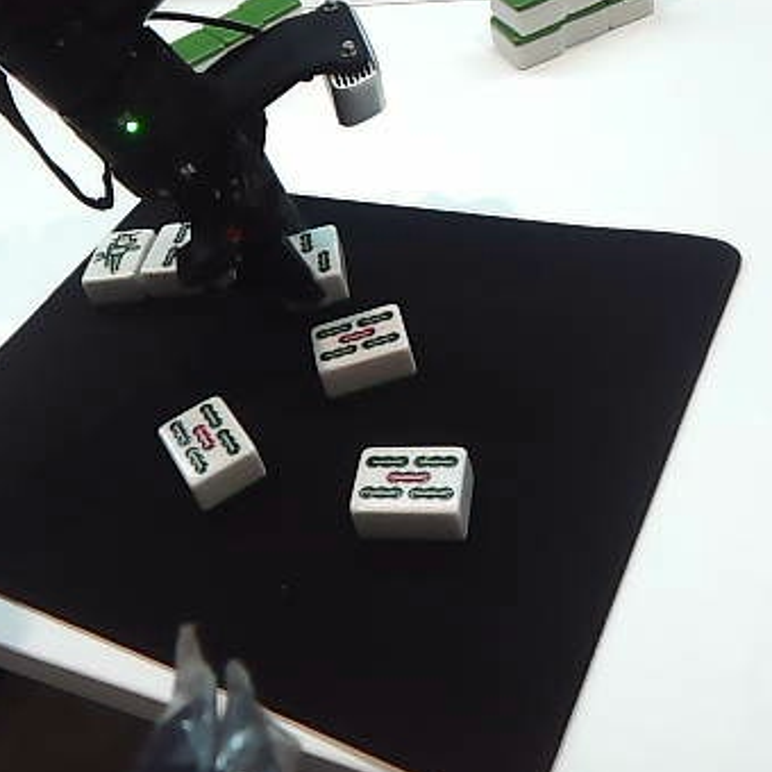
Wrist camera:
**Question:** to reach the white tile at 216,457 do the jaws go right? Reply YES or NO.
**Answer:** NO

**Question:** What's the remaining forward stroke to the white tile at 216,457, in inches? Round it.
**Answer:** 11

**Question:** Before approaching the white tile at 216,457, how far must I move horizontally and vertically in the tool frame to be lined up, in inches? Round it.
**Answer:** left 1 / down 8

